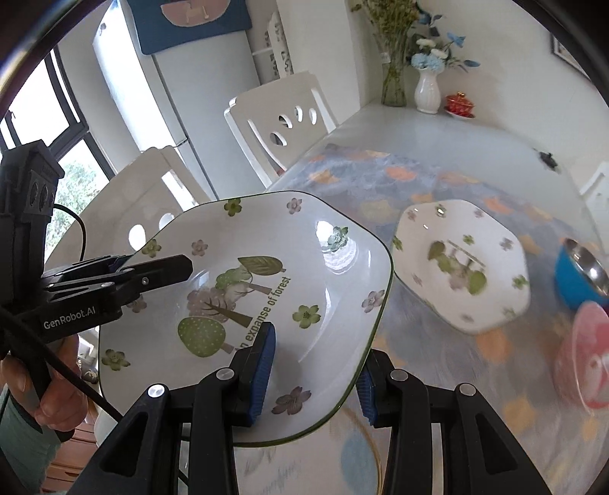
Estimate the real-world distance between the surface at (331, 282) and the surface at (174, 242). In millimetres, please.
132
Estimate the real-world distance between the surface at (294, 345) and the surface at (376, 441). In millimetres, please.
137
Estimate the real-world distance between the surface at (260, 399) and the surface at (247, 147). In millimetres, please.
494
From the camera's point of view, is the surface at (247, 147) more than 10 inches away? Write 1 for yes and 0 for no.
1
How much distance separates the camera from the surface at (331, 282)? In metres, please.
0.138
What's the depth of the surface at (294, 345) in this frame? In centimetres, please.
12.8
